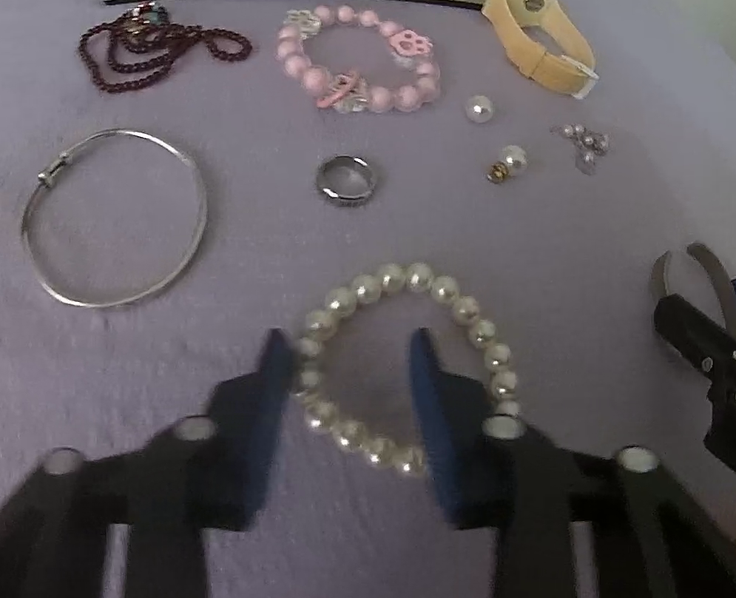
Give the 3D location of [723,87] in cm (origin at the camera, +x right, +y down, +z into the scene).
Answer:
(38.9, -20.6, 33.8)

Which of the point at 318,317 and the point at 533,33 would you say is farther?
the point at 533,33

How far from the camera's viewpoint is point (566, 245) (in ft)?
0.569

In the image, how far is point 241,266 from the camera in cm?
13.8

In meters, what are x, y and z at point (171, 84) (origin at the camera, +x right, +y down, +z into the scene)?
(-0.084, -0.089, 0.164)

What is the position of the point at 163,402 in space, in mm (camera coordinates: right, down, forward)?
(-56, 30, 115)

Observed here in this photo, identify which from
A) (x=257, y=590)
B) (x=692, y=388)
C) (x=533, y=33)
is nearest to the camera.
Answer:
(x=257, y=590)

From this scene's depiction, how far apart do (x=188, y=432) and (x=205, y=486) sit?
0.011 m

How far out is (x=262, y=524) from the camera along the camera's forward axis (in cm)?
10.8

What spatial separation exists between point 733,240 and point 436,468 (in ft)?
0.837

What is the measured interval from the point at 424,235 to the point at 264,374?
0.275 feet

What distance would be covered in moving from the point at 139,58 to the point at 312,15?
8.9 centimetres

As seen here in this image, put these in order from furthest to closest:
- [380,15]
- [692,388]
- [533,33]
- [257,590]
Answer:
[533,33]
[380,15]
[692,388]
[257,590]

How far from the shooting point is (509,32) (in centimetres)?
21.6

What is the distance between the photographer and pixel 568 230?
0.580ft

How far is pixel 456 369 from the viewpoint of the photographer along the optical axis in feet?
0.457

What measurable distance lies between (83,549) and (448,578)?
0.096m

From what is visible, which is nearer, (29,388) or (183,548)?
(183,548)

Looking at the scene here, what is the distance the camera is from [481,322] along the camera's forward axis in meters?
0.142

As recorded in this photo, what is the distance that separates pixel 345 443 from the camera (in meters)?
0.119

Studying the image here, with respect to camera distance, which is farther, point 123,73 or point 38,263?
point 123,73

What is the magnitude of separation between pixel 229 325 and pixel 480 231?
0.096 m

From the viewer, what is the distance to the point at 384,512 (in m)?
0.117
